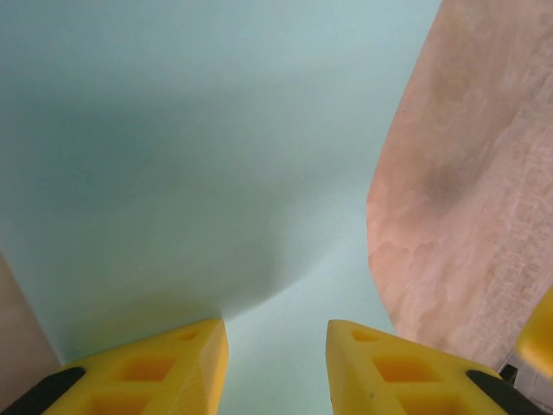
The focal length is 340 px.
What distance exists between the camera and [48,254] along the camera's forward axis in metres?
0.061

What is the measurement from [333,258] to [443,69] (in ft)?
0.272

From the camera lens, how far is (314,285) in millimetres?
115

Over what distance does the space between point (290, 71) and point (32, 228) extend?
0.212 feet

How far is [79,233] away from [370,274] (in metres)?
0.107

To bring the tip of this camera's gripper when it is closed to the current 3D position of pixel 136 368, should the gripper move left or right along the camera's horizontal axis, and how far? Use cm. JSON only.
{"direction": "left", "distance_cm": 2.9}

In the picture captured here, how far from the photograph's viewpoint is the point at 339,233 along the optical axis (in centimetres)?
11.5

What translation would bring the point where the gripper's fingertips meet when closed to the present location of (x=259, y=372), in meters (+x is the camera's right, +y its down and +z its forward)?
(-0.004, 0.018, 0.015)

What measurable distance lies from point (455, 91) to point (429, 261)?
8.1cm

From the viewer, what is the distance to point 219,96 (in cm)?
7.4

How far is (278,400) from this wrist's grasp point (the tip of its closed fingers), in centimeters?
4.3

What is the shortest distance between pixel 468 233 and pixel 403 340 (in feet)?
0.471

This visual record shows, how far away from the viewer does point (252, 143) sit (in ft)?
0.271

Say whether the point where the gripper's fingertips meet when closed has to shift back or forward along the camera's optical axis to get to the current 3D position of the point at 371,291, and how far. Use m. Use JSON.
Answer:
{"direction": "forward", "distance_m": 0.047}

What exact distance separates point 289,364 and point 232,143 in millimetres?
81

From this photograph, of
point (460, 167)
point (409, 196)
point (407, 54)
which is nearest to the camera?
point (407, 54)

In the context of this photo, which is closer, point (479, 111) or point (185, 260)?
point (185, 260)

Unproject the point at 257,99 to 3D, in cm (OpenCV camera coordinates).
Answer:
(-0.3, -2.6, 8.0)

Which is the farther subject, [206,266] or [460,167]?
[460,167]

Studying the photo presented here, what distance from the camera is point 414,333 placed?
0.184 metres

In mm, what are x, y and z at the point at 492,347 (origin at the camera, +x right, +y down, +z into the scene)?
(208, 129, 316)

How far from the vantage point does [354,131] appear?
0.345ft

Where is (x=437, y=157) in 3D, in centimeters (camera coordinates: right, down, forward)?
(7.1, -2.2, 14.4)

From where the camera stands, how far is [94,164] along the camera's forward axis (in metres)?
0.062

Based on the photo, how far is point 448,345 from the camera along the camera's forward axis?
0.750 ft

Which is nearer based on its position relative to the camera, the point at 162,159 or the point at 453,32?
the point at 162,159

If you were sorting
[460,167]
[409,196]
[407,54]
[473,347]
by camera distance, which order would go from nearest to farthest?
[407,54] < [409,196] < [460,167] < [473,347]
